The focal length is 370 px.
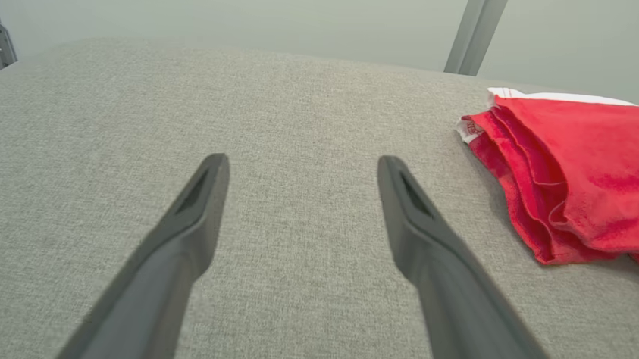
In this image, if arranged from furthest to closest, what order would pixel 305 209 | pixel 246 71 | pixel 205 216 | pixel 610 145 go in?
1. pixel 246 71
2. pixel 610 145
3. pixel 305 209
4. pixel 205 216

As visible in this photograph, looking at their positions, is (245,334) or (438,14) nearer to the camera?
(245,334)

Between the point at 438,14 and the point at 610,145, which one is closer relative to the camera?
the point at 610,145

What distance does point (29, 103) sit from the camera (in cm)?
29.6

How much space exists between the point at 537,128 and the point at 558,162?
4.1 cm

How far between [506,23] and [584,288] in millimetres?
642

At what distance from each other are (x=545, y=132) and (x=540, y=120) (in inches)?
0.62

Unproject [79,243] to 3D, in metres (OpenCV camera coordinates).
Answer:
(-0.136, 0.037, 0.200)

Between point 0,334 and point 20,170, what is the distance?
120 millimetres

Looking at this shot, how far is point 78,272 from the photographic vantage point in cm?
18.9

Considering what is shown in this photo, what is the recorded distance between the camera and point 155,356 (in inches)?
2.49

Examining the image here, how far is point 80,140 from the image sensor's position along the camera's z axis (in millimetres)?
262

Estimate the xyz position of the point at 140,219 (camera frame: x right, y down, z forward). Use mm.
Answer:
(-108, 24, 217)

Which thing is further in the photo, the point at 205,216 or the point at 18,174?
the point at 18,174

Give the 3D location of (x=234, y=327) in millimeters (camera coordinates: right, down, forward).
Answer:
(-42, 72, 184)

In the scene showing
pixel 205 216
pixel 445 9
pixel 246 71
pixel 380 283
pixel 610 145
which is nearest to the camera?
pixel 205 216

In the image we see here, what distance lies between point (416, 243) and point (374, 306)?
130 mm

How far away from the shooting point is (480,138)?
0.303 meters

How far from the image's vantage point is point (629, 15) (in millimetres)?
696

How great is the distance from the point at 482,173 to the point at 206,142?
0.211 m

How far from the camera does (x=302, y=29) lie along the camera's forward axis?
0.720m

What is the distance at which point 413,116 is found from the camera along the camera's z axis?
0.346 metres

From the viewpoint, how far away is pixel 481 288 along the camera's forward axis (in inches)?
2.77
